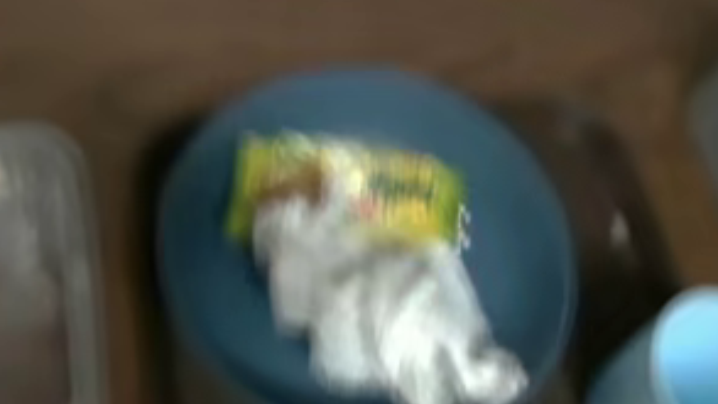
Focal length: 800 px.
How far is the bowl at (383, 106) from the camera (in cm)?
41.5
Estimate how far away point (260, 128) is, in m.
0.41
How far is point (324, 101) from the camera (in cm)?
42.1
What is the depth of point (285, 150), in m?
0.42
